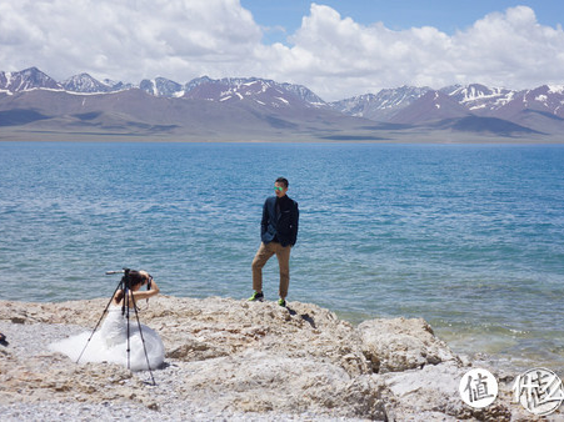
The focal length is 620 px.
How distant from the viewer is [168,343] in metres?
9.34

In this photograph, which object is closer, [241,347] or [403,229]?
[241,347]

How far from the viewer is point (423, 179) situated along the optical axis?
7294 centimetres

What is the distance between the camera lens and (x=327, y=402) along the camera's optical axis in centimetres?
728

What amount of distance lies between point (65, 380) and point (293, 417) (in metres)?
2.60

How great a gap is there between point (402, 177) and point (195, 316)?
6642cm

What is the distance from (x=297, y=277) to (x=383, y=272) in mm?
3002

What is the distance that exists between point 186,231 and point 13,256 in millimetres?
8306

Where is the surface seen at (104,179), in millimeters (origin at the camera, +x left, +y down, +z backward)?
(19144, -3438, -67030)

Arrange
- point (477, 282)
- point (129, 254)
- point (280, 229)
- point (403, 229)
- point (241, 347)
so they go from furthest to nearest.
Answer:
point (403, 229)
point (129, 254)
point (477, 282)
point (280, 229)
point (241, 347)

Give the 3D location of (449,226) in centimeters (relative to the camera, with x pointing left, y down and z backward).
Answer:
(-874, 82, -3196)

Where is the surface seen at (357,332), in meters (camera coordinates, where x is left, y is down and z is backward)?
(-1.41, 2.29, -11.56)

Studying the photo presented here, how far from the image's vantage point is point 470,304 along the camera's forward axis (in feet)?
55.9

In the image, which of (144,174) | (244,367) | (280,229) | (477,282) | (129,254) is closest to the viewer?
(244,367)

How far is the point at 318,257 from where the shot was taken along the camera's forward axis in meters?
23.1

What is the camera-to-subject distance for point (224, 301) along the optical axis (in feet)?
39.8

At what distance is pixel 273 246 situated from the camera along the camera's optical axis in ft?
38.2

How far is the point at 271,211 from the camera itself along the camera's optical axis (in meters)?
11.4

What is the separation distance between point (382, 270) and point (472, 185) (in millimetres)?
45360

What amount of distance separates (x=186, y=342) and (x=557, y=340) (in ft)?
29.9

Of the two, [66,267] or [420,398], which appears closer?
[420,398]

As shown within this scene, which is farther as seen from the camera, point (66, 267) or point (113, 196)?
point (113, 196)

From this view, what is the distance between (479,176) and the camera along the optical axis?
78.6m
